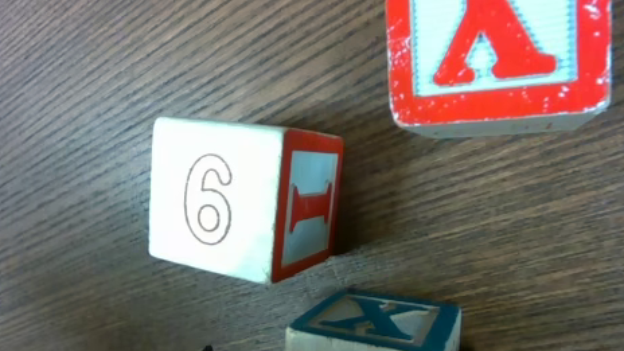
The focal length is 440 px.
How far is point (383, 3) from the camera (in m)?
0.099
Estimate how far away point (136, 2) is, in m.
0.125
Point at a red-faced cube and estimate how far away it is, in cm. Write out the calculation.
Location: (499, 35)
Endpoints: (389, 55), (609, 55)
Size in pixels = 609 − 389 = 220 px
Real size ≈ 3.0 cm
Distance = focal length × real size ÷ size in pixels = 440 × 3.0 ÷ 220 = 6.0 cm
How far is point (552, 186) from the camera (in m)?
0.089
